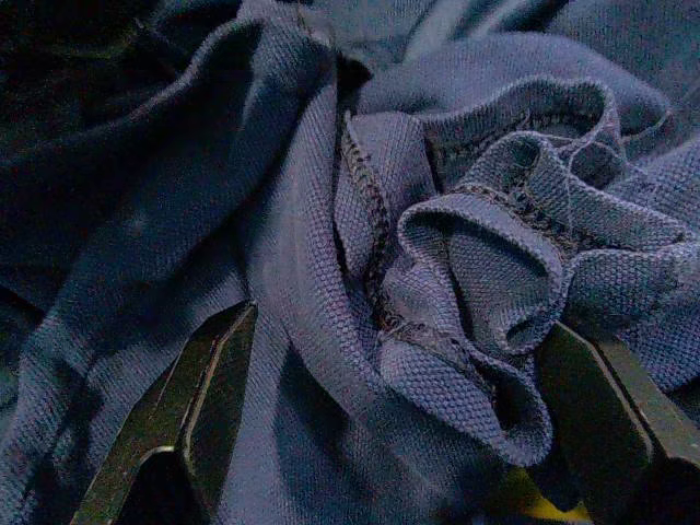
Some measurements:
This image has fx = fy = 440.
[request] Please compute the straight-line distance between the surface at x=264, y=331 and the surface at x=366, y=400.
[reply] Looks like 4.0 centimeters.
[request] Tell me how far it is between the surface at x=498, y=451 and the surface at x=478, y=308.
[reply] Around 3.0 centimeters.
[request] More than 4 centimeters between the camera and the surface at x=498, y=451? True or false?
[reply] true
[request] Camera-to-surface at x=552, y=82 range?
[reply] It's 10.8 centimeters away.
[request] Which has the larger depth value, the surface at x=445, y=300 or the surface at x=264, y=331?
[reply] The surface at x=264, y=331 is more distant.
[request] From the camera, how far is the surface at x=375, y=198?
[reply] 10.2 centimeters, roughly.
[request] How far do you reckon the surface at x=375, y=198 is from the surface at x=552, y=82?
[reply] About 5.3 centimeters.
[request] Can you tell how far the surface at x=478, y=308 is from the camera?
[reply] Depth: 10.0 centimeters.
